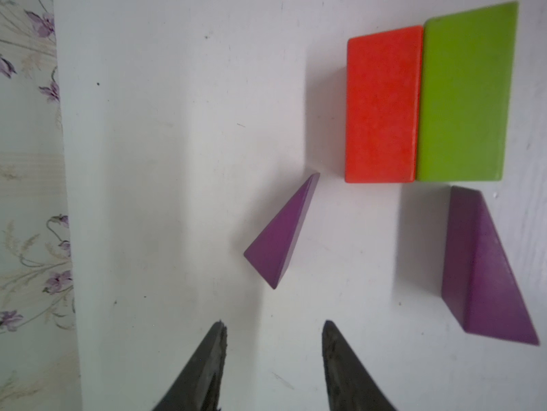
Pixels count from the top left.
Prompt: From the camera, how far is the red block?
Response: 0.099m from the camera.

Prompt: From the camera, how far is the mid-frame tilted purple wedge?
Response: 0.122m from the camera.

Prompt: What's the planar correction from the current tool axis to the mid-frame tilted purple wedge?
Response: I'd say 0.002m right and 0.017m up.

Prompt: If I want the jaws centered on the red block vertically in the wrist view, how far up or down do I go?
Response: Approximately 0.079m up.

Prompt: Sideways move to line up with the red block, please.
Response: Maybe 0.046m right.

